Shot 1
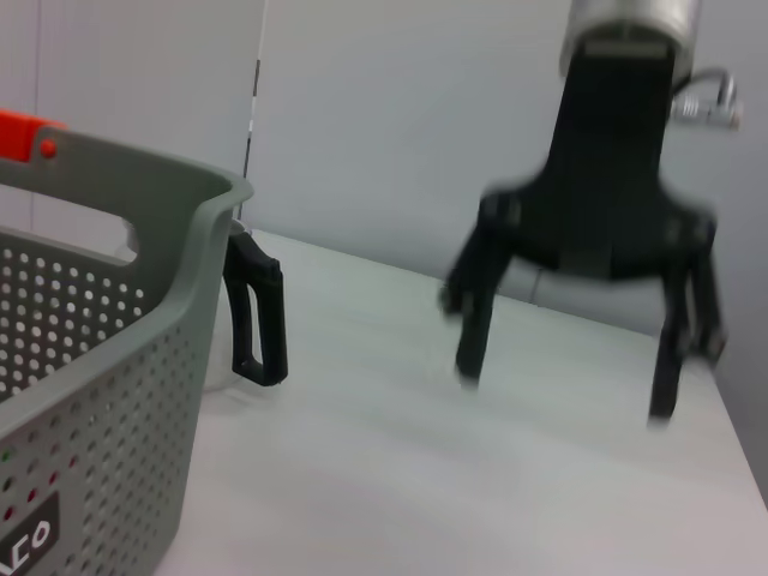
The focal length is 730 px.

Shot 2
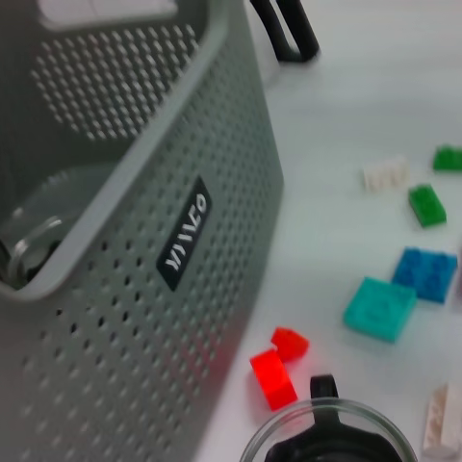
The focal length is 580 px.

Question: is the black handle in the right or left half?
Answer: right

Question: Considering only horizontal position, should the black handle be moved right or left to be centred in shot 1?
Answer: right

